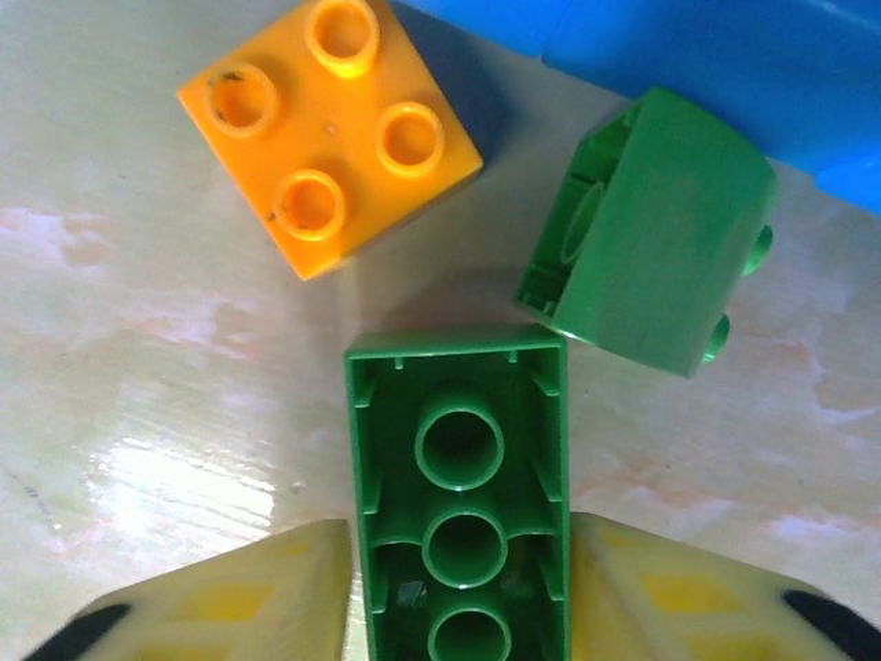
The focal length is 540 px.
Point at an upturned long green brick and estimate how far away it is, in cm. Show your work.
Position in the image: (461, 470)
Endpoints: (357, 497), (568, 492)
Apparent span = √((568 - 357)² + (497 - 492)²) = 211 px
Actual span ≈ 3.0 cm
Depth = focal length × actual span / apparent span = 540 × 3.0 / 211 = 7.7 cm
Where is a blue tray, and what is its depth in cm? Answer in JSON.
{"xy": [716, 57], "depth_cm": 5.5}
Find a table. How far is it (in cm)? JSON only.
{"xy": [139, 346], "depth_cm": 9.7}
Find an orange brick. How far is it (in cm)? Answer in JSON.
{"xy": [332, 131], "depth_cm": 7.3}
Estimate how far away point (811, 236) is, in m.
0.097
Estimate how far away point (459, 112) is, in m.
0.093
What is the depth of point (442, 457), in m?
0.082
